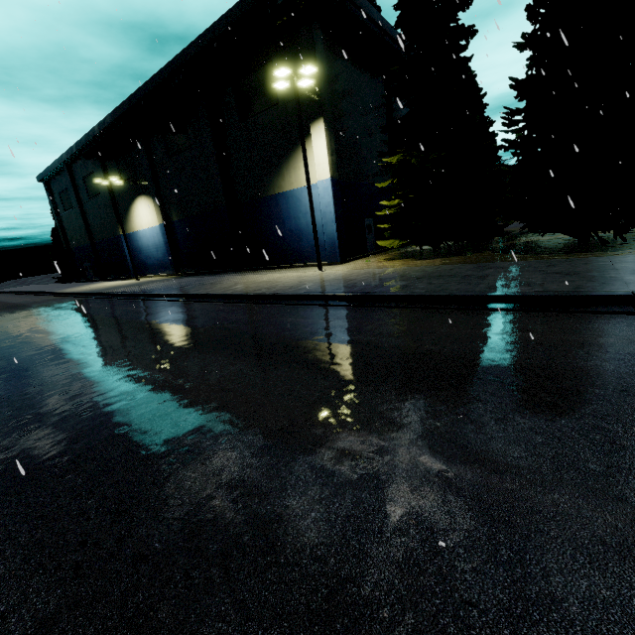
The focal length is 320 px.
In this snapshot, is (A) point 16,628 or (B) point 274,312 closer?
(A) point 16,628

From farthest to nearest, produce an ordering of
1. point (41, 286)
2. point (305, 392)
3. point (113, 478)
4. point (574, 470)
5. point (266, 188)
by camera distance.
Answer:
point (41, 286)
point (266, 188)
point (305, 392)
point (113, 478)
point (574, 470)

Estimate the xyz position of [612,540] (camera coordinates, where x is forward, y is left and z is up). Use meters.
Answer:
(2.08, -1.94, -1.46)

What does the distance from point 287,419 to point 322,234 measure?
18407 millimetres

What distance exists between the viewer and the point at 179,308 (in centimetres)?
1341

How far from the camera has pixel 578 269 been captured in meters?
8.77

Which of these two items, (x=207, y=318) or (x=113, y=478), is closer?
(x=113, y=478)

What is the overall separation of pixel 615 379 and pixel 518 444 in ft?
6.36

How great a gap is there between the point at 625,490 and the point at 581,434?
0.70 meters

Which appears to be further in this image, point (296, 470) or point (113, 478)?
point (113, 478)

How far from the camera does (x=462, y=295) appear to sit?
7.78 m

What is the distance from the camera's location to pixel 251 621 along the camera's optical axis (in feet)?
6.30

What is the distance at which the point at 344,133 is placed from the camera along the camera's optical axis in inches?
826

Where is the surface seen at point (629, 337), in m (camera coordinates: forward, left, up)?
(4.89, -4.81, -0.31)

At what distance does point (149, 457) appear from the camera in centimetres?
364

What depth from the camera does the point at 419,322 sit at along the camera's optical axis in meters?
7.03

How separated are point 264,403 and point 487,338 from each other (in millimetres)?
4020

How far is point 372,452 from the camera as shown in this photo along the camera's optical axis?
3.20m

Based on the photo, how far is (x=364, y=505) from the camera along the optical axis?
103 inches

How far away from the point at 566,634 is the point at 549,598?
17cm

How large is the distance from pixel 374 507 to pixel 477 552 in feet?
2.49

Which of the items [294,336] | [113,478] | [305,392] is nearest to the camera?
[113,478]

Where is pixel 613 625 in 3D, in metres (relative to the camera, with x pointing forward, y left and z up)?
(1.67, -1.56, -1.62)
